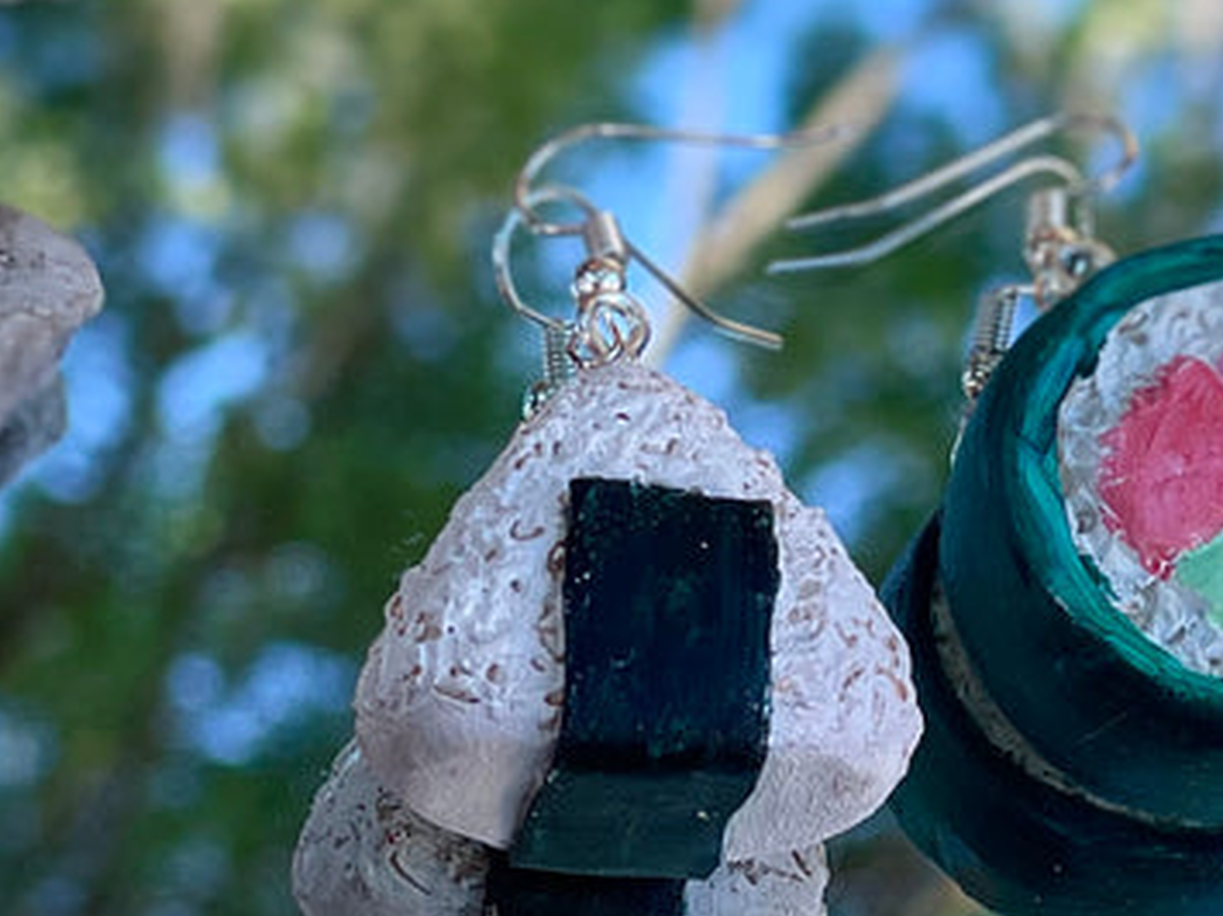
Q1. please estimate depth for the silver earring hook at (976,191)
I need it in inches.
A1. 7.9 inches, roughly.

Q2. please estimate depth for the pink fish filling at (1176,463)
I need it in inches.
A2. 6.7 inches, roughly.

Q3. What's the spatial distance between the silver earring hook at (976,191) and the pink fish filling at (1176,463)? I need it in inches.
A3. Roughly 1.4 inches in a straight line.

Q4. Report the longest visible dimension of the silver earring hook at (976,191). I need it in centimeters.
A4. That's around 1.9 centimeters.

